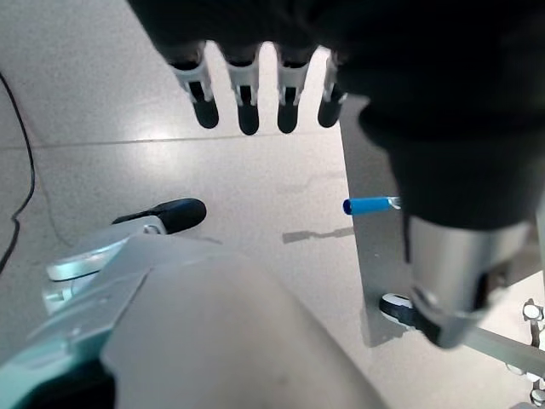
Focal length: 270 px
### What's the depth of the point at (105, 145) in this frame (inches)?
22.0in

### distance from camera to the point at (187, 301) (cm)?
8.7cm

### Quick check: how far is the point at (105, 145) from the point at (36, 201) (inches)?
6.6in

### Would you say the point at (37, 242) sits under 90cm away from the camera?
yes

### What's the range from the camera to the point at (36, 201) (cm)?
51.7cm

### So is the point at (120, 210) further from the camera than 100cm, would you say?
no

